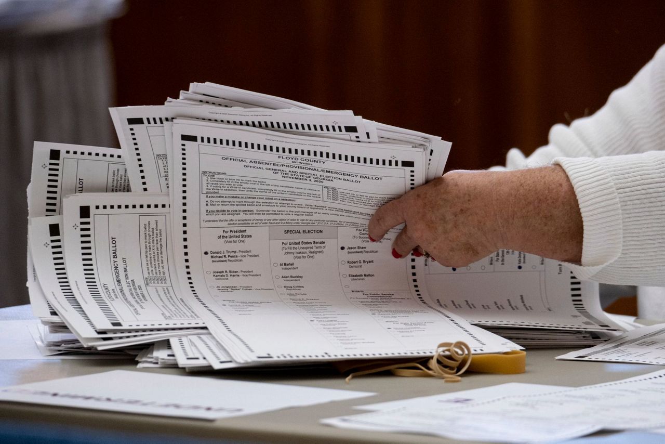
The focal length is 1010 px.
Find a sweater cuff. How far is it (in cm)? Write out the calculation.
Pixel: (594, 214)
Edges: (586, 157), (602, 268)
Span in pixels = √((602 − 586)² + (268 − 157)²) = 112 px
True span ≈ 9.3 cm
Depth = focal length × true span ÷ span in pixels = 1010 × 9.3 ÷ 112 = 83.9 cm
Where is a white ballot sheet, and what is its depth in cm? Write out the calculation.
Pixel: (299, 247)
Edges: (174, 154), (507, 348)
Span in pixels = √((507 − 174)² + (348 − 154)²) = 385 px
True span ≈ 33.6 cm
Depth = focal length × true span ÷ span in pixels = 1010 × 33.6 ÷ 385 = 88.1 cm
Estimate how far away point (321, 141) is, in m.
0.88
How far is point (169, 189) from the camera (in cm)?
87.1
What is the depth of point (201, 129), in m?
0.87
